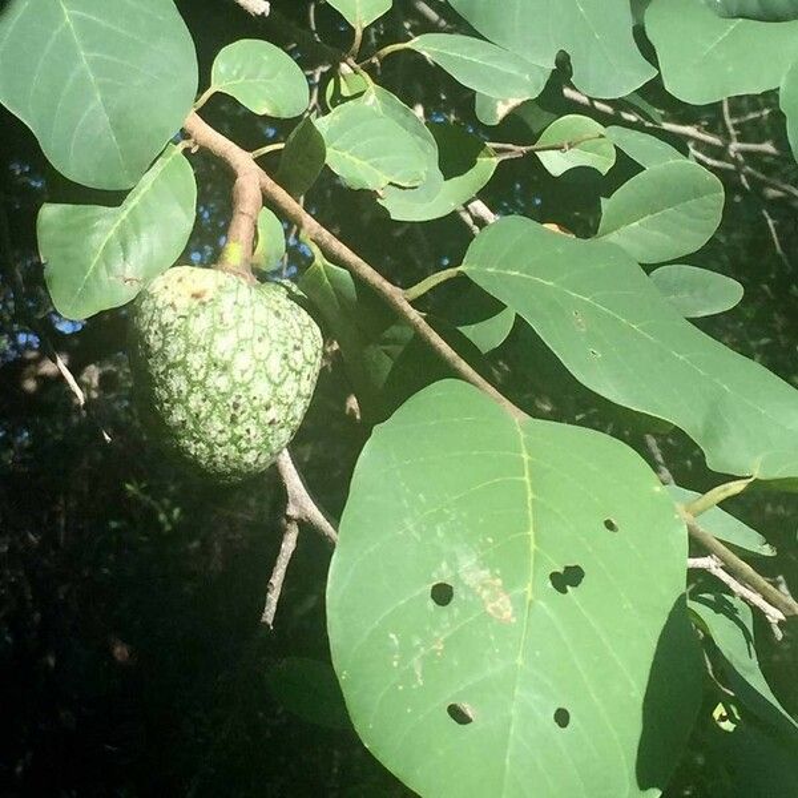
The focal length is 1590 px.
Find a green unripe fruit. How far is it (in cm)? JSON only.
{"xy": [221, 367], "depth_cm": 36.8}
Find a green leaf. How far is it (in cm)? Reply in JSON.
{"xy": [117, 240], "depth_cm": 38.7}
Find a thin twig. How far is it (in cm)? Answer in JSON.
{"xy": [343, 256], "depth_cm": 39.0}
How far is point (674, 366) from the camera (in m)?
0.367
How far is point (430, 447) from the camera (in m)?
0.341
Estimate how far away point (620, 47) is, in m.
0.433
